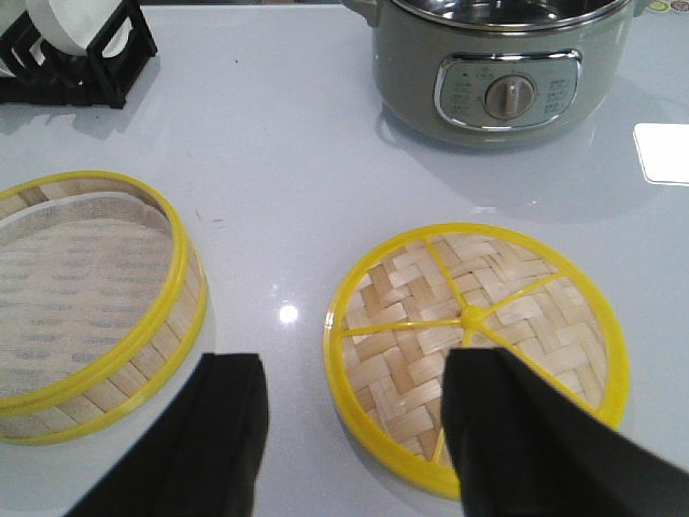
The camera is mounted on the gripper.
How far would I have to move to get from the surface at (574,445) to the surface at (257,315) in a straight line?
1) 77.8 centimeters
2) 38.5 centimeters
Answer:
2) 38.5 centimeters
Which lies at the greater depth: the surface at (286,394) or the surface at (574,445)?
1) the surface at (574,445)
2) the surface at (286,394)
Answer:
2) the surface at (286,394)
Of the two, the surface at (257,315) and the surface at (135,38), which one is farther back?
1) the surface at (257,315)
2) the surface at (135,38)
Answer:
2) the surface at (135,38)
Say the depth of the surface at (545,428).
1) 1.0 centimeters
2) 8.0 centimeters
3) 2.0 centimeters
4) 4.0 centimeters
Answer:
2) 8.0 centimeters
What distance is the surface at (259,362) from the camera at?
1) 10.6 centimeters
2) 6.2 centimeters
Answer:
1) 10.6 centimeters
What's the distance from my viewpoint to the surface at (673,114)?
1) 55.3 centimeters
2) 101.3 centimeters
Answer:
1) 55.3 centimeters
